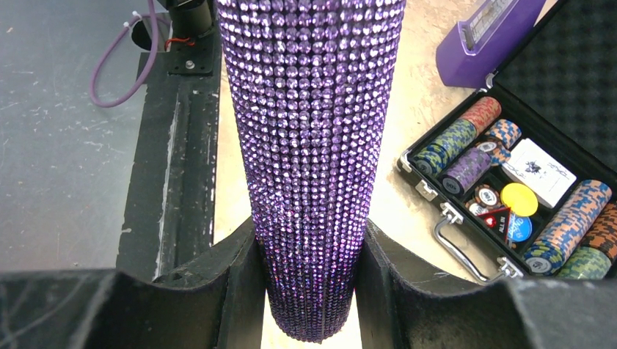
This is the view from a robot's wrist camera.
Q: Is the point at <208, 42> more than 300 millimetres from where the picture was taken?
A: Yes.
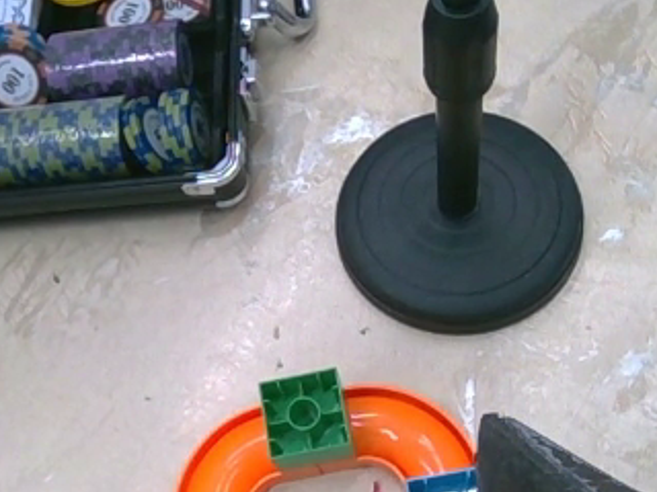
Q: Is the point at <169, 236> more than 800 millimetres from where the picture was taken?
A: No.
